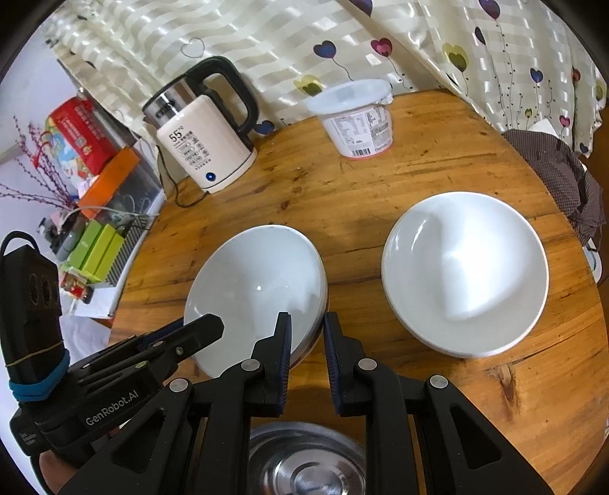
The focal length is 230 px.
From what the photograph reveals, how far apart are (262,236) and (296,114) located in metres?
0.42

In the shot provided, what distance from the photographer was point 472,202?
128mm

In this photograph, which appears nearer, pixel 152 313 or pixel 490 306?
pixel 490 306

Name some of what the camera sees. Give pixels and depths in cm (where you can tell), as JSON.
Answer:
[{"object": "lidded white tub", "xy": [357, 122], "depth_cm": 24.2}, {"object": "desk", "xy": [380, 198], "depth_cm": 24.5}, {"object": "steel bowl", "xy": [304, 464]}, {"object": "electric kettle", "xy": [205, 140], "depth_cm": 35.1}]

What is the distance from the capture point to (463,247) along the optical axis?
0.465ft

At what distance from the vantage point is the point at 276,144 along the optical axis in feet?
1.44

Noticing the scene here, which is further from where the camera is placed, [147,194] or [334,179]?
[147,194]

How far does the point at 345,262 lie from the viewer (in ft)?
0.73

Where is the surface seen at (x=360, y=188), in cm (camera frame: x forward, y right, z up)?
(26.7, 6.7, 8.5)

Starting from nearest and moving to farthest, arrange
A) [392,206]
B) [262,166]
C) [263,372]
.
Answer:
[263,372] → [392,206] → [262,166]

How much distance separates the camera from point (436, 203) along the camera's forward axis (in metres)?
0.14

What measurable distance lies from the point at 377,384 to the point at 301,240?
10.1cm

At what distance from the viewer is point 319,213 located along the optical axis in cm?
27.3

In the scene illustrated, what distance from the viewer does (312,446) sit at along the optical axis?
132 mm

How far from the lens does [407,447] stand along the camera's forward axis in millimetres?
40

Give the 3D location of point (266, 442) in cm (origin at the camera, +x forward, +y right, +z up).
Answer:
(12.8, -2.7, -13.1)

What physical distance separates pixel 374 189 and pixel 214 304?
0.21 m

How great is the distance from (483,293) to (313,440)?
15.8cm
